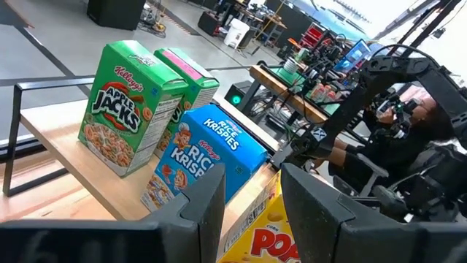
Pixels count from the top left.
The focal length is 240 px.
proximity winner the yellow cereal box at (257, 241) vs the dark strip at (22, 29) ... The yellow cereal box
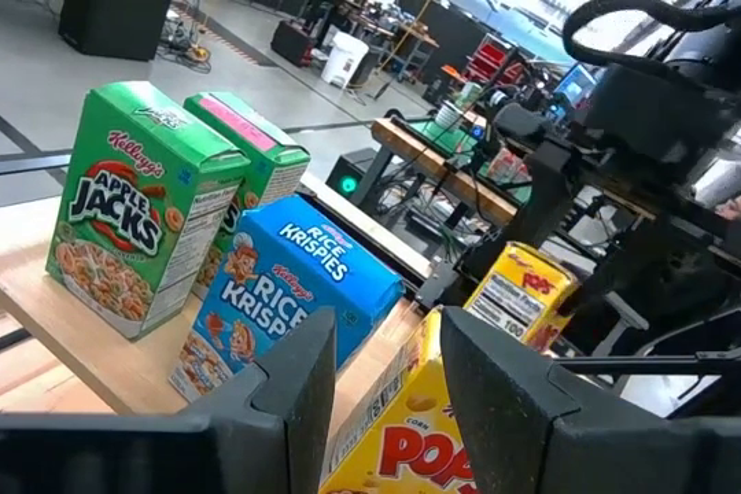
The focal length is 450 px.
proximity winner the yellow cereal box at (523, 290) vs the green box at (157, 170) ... The green box
